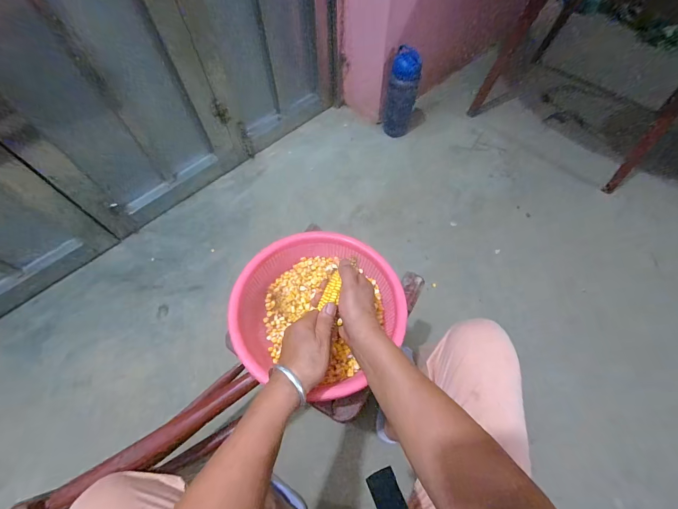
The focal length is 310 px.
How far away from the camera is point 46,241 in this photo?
93.6cm

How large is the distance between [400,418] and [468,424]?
0.237ft

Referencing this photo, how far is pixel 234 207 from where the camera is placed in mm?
1148

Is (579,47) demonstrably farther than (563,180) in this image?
Yes

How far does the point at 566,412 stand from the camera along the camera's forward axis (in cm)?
89.1

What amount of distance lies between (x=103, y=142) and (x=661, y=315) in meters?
1.841

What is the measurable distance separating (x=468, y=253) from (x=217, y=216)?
0.906 m

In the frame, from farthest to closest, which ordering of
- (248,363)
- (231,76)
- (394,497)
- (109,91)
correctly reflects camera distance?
(231,76), (109,91), (248,363), (394,497)

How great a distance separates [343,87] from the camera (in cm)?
129.8

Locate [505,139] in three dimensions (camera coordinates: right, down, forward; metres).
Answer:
(0.676, -0.467, 1.242)

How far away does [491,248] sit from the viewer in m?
1.062

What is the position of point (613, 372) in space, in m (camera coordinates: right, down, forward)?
(0.917, 0.395, 1.020)

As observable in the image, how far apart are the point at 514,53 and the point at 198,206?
1.311 meters

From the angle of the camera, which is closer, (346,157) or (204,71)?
(204,71)

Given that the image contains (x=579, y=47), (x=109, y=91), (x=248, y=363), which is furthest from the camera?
(x=579, y=47)

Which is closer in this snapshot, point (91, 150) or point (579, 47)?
point (91, 150)

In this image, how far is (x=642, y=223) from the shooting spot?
3.480 feet

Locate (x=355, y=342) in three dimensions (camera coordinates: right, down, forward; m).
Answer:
(0.022, 0.116, 0.402)

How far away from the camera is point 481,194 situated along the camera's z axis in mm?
1200

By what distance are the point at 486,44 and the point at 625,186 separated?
73.1 centimetres

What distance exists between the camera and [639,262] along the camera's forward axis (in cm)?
102.1

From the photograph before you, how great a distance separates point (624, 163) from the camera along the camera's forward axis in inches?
42.98

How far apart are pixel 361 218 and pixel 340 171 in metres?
0.235
